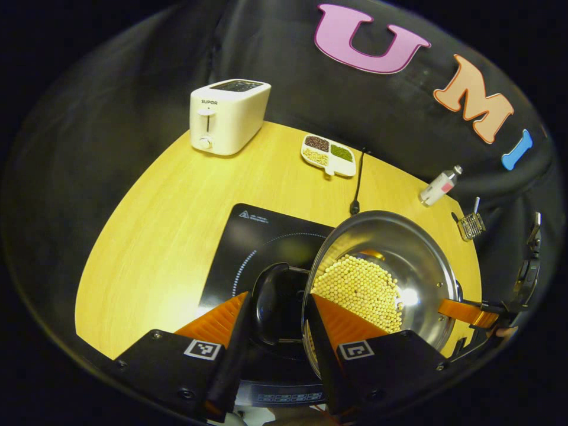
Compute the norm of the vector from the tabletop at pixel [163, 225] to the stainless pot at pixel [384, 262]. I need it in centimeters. 34.8 centimeters
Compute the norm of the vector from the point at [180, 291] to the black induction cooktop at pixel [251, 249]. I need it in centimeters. 12.3 centimeters
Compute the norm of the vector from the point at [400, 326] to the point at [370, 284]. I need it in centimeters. 9.9 centimeters
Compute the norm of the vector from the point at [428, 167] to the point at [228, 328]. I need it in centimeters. 81.2 centimeters
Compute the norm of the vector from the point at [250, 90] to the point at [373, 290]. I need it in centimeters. 47.4 centimeters
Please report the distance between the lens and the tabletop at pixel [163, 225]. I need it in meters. 0.260 meters
